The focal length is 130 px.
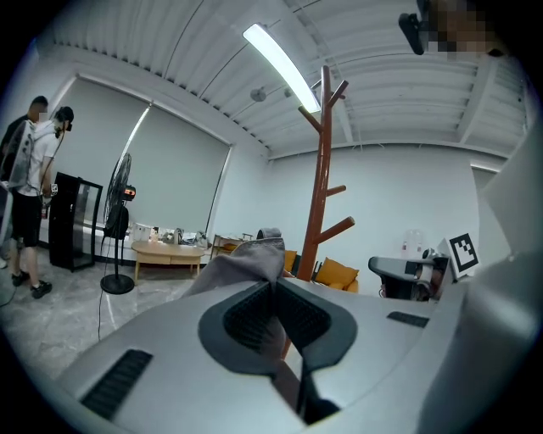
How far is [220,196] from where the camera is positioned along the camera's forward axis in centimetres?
229.6

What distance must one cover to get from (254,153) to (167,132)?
1791mm

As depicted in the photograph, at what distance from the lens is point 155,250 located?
1217mm

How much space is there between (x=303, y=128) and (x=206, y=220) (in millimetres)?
2524

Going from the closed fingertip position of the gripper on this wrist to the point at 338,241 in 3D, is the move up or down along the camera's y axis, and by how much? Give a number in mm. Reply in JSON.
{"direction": "down", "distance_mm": 323}

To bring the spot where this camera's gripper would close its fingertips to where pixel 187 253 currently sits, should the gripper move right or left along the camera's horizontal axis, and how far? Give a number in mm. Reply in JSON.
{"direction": "left", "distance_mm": 1142}

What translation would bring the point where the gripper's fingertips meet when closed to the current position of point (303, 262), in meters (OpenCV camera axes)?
(0.061, 0.048, 0.161)

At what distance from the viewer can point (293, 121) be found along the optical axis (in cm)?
193.6

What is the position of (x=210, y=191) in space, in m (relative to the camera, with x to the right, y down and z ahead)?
(-1.189, -0.486, 2.314)

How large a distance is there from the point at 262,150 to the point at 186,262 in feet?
9.091

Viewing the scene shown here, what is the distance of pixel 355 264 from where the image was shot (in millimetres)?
1611

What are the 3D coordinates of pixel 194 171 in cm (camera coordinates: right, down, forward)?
(-139.9, -82.2, 203.5)

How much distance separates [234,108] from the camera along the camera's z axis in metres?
1.803

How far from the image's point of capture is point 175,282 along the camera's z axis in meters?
1.387

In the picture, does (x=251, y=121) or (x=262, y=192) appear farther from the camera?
(x=262, y=192)

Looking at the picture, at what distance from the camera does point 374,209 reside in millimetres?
1589

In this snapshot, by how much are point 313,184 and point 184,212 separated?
94.27 inches

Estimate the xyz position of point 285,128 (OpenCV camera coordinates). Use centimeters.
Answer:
(25.1, -169.3, 214.8)

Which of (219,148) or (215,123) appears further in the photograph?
(219,148)

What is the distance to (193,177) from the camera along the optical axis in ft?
6.690

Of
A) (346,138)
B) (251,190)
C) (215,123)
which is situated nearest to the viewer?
(346,138)

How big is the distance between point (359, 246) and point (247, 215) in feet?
7.246

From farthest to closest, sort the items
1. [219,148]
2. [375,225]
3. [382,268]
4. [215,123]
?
[219,148]
[215,123]
[375,225]
[382,268]

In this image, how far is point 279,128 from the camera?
2185mm

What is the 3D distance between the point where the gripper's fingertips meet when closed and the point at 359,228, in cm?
203.7

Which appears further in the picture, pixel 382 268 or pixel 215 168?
pixel 215 168

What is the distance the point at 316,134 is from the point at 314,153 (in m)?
0.394
